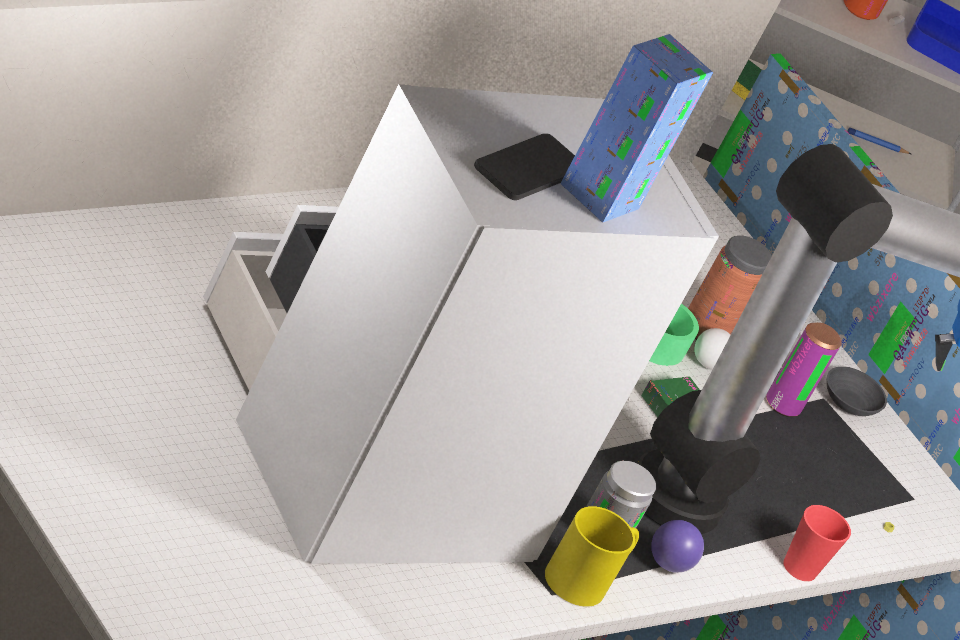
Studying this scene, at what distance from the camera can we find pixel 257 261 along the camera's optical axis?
500.9 centimetres

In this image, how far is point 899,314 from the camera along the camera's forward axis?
18.332ft

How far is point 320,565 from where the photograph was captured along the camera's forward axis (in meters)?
4.77

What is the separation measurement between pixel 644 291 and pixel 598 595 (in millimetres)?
458

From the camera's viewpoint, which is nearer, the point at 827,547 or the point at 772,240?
the point at 827,547

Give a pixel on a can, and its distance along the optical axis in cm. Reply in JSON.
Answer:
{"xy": [803, 369], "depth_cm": 533.5}

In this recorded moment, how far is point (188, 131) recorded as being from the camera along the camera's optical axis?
16.795 ft

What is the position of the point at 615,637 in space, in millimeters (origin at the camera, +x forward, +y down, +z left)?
(6123, 490, -209)

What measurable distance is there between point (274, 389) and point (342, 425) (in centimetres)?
17.1

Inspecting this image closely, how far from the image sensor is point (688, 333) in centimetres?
539.1

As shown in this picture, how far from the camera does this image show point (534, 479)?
4.82 metres

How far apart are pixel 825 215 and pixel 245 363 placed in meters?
0.75

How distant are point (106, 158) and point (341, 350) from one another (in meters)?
0.54

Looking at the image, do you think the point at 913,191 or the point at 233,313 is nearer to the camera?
the point at 233,313

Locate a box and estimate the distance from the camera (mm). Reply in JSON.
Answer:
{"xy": [636, 127], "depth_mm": 4490}

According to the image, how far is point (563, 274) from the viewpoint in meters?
4.57

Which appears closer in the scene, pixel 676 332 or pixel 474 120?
pixel 474 120

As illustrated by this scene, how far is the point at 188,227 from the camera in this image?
16.986 feet

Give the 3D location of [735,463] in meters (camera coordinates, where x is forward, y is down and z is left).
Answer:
(5.048, 0.183, -0.325)
